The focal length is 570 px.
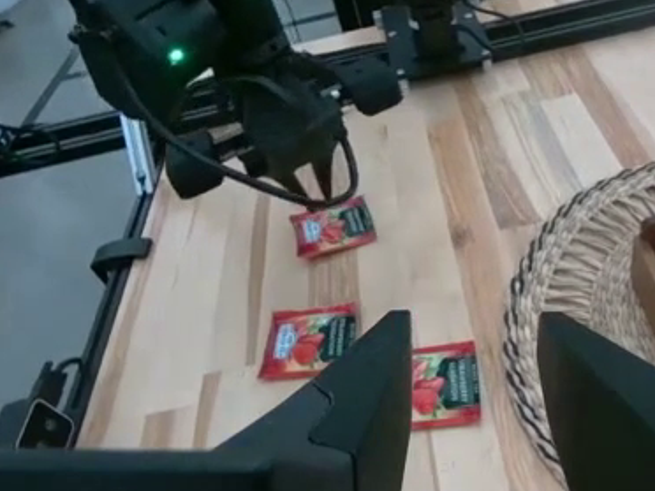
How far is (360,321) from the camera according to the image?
0.477 meters

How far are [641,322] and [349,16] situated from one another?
2.867ft

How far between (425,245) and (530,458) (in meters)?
0.214

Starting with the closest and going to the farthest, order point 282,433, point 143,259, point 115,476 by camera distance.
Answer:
point 115,476 → point 282,433 → point 143,259

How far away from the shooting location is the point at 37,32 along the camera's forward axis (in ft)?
12.632

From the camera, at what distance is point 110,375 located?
1.699 feet

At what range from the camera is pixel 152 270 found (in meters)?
0.601

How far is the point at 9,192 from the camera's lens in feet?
8.436

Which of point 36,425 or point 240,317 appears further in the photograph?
point 240,317

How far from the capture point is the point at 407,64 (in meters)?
0.700

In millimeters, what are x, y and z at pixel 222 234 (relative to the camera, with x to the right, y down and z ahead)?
(-104, -11, 607)

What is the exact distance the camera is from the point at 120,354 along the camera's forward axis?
20.96 inches

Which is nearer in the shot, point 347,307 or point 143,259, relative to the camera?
point 347,307

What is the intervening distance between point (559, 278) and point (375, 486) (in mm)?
410

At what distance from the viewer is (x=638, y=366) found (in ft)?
0.245

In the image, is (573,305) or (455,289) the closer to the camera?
(573,305)

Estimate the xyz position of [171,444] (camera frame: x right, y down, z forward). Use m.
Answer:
(-0.113, 0.148, 0.451)

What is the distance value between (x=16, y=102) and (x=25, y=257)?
132.1cm

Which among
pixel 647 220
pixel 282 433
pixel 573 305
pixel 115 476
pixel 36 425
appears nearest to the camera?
pixel 115 476

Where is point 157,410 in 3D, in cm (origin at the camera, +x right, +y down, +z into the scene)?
(-13.0, 12.9, 47.7)

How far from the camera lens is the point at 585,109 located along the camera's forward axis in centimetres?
58.1

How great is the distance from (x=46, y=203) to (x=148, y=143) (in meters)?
1.936

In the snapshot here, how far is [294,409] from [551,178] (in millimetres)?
512
